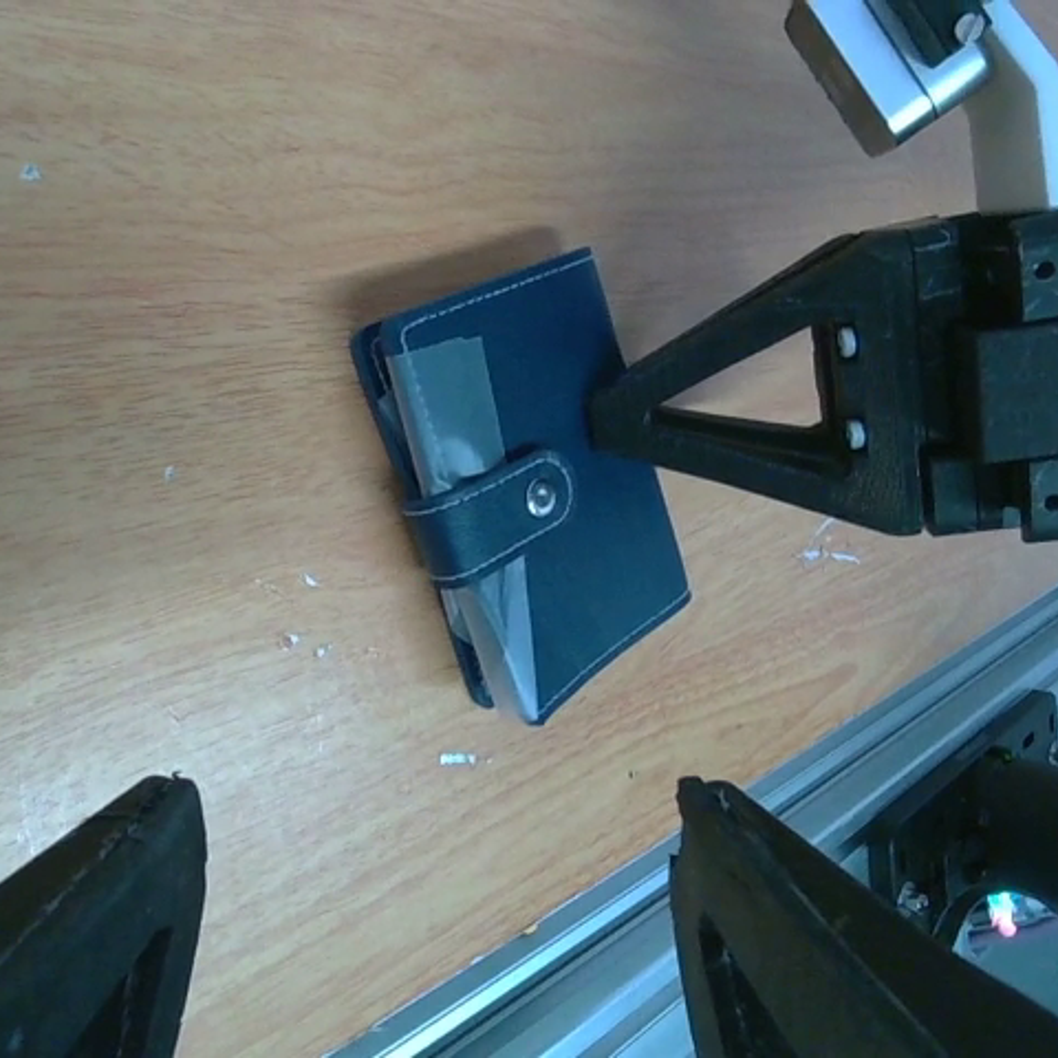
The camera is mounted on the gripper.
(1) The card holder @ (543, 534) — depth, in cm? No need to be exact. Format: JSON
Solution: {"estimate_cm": 21}
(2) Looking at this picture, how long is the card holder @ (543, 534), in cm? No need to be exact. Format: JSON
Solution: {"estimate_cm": 10}
